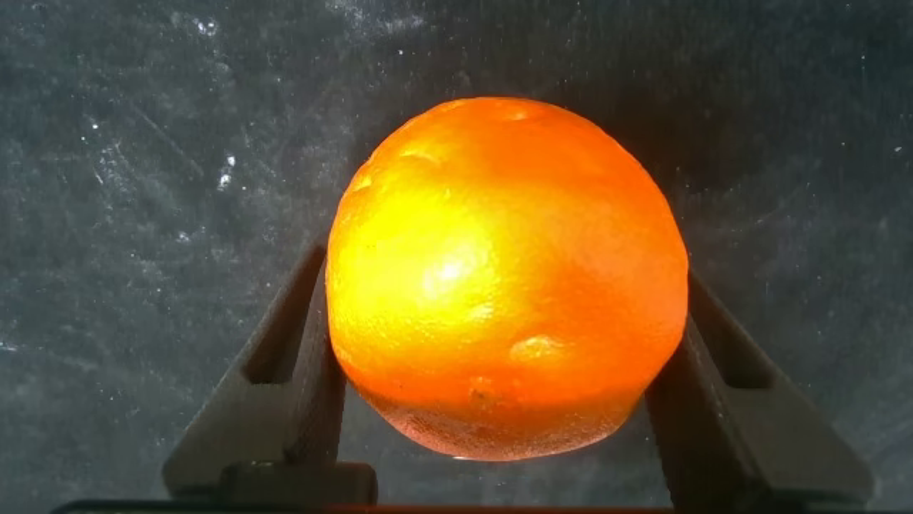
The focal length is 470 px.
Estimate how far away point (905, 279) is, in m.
0.146
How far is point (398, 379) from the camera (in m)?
0.074
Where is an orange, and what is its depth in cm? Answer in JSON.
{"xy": [508, 257], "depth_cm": 6.6}
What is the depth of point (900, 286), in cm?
14.7
